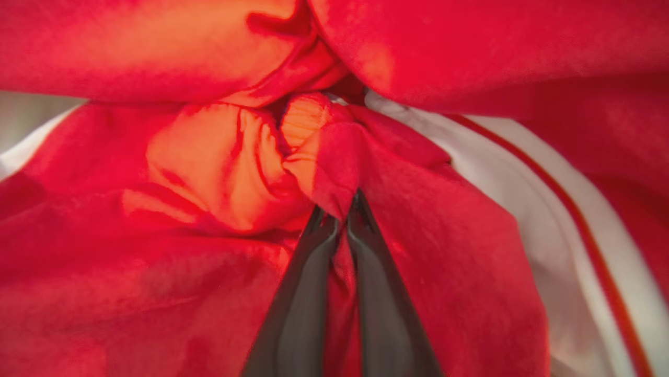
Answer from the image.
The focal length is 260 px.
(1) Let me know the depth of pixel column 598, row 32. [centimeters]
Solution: Approximately 6.2 centimeters.
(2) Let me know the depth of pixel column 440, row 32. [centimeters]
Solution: Approximately 7.7 centimeters.
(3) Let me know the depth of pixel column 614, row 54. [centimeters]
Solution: Approximately 6.1 centimeters.
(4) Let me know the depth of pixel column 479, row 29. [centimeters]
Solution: Approximately 7.2 centimeters.
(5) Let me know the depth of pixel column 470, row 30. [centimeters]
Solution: Approximately 7.3 centimeters.
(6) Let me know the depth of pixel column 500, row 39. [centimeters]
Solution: Approximately 7.0 centimeters.
